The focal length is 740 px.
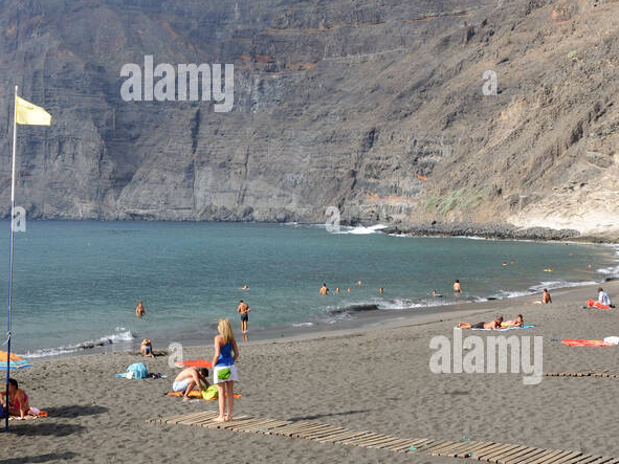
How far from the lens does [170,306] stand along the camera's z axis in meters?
41.7

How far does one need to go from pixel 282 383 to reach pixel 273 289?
33.3 meters

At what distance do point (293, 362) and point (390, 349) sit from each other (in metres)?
4.23

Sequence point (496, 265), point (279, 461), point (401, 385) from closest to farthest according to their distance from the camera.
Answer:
1. point (279, 461)
2. point (401, 385)
3. point (496, 265)

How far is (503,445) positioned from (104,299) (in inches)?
1401

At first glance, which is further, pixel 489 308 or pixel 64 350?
pixel 489 308

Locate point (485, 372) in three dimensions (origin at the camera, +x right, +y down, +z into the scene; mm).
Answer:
(4052, 3269, 19476)

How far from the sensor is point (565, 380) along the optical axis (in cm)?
1802

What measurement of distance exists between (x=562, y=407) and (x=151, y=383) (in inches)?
342

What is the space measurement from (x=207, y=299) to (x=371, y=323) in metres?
12.4

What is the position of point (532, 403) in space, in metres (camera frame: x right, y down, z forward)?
(4.05, 3.14, 15.52)

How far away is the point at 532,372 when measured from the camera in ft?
62.6

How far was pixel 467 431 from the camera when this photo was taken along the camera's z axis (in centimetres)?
1311

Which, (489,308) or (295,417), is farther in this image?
(489,308)

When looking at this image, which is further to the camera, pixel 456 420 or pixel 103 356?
pixel 103 356

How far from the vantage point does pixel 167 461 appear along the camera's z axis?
11.0 metres

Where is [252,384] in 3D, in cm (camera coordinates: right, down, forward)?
(-142, 352, 1794)

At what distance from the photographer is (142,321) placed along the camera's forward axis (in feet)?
117

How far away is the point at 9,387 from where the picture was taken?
13217 mm

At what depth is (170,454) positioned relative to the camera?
37.3 feet

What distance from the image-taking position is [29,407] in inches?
553

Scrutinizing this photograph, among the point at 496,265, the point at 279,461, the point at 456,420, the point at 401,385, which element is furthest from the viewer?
the point at 496,265

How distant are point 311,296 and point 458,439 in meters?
35.4
